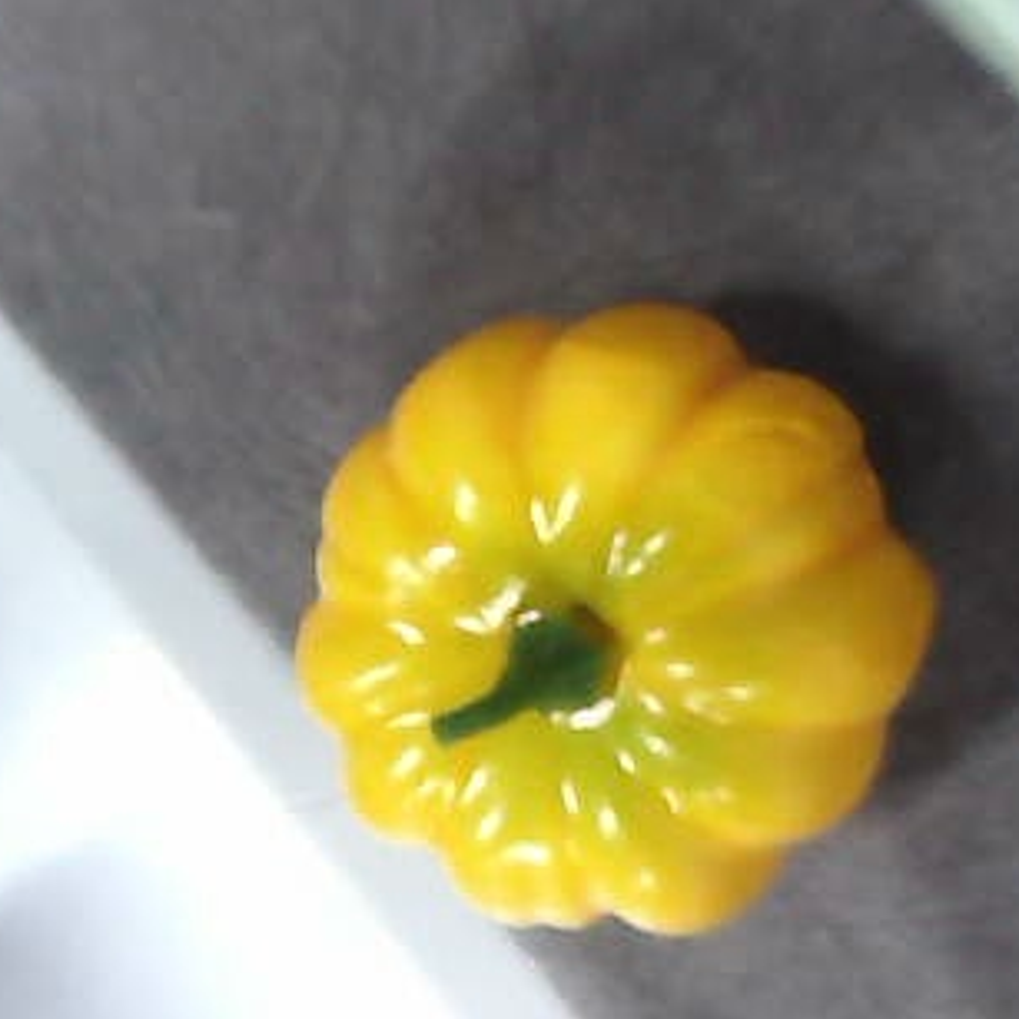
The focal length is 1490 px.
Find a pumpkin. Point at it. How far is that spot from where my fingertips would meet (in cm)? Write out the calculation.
Where the fingertips would meet: pixel (519, 796), depth ≈ 12.3 cm
Pumpkin: pixel (612, 605), depth ≈ 18.1 cm
Forward = object depth - fingertip depth = 18.1 - 12.3 = 5.8 cm
Right of the fingertips ≈ 1.2 cm
Down from the fingertips ≈ -0.9 cm
Total distance = √(forward² + right² + down²) = √(5.8² + 1.2² + (-0.9)²) = 6.0 cm
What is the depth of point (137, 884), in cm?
26.5
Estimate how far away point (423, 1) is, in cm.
24.0
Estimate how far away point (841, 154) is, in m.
0.219
